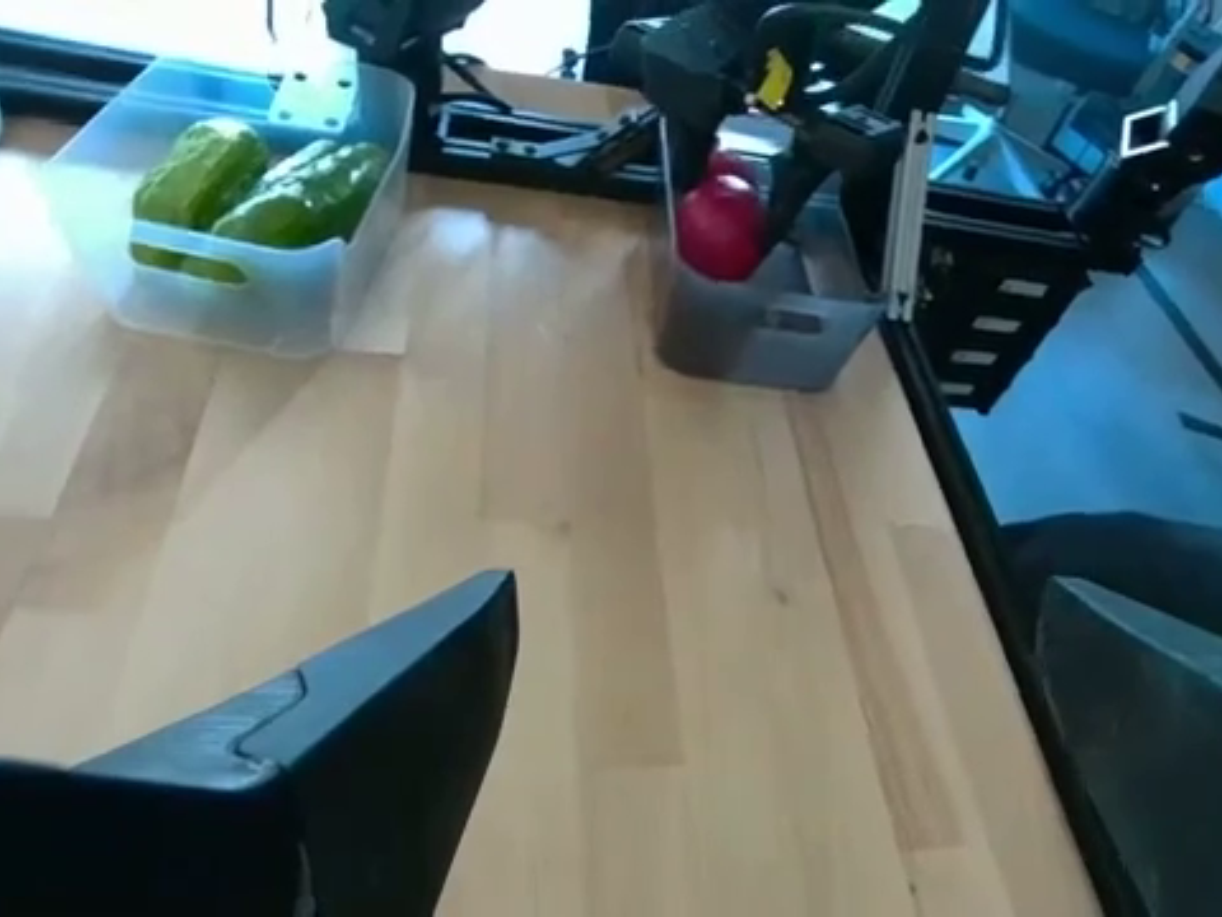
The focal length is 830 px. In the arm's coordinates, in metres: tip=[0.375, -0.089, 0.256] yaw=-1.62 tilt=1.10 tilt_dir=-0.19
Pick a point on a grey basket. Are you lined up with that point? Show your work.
Grey basket: at (759, 306)
Spot straight below the gripper: below the picture
Error right in the picture ~ 0.083 m
Error up in the picture ~ 0.332 m
Picture right, in the arm's axes = (cos(yaw), sin(yaw)) = (cos(-1.62), sin(-1.62)) = (-0.049, -0.999)
Picture up, in the arm's axes = (-sin(yaw), cos(yaw)) = (0.999, -0.049)
Move = error right * picture right + error up * picture up = 0.083 * (-0.049, -0.999) + 0.332 * (0.999, -0.049) = (0.328, -0.099) m
Goal = tip + move = (0.375, -0.089) + (0.328, -0.099) = (0.703, -0.188) m
Length of the move = sqrt(0.328**2 + (-0.099)**2) = 0.343 m
Lined up (within 0.02 m)? 0.343 >= 0.02, so no
